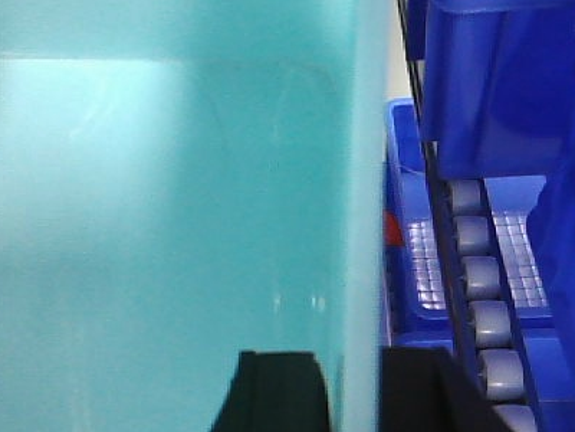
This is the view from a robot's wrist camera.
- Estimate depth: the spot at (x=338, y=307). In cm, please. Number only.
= 23.4
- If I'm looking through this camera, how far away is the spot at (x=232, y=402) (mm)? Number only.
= 100
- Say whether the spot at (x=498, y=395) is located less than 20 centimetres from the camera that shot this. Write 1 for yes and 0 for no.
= 0
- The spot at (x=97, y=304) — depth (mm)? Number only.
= 219
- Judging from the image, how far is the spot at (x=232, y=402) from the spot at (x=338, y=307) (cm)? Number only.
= 13.6
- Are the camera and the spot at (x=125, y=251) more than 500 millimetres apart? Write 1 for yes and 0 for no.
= 0
